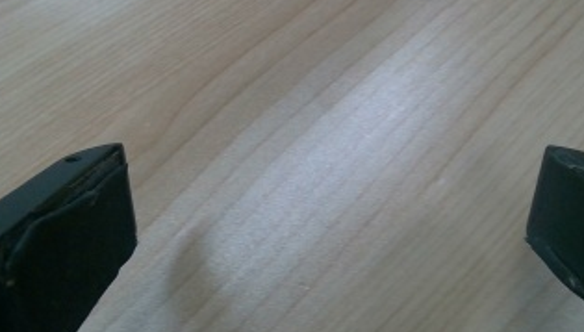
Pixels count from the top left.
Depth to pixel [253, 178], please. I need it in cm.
Looks like 12 centimeters.
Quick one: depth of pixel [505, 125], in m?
It's about 0.12 meters away.
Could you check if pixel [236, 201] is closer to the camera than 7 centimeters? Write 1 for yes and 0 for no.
0
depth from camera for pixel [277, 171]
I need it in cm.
12 centimeters from the camera.
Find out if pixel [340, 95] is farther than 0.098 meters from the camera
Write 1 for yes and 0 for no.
1
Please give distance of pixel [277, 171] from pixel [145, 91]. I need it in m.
Roughly 0.05 meters.
